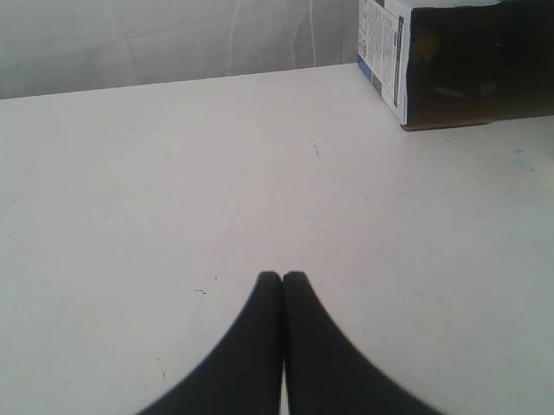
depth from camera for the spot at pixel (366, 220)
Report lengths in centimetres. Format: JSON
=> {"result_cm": 38.0}
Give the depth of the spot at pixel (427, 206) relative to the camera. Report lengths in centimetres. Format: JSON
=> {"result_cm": 39.1}
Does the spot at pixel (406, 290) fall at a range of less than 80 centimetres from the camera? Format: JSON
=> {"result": true}
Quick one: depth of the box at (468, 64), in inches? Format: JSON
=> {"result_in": 18.5}
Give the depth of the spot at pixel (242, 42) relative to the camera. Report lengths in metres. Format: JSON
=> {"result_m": 0.699}
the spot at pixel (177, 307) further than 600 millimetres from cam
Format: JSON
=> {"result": false}
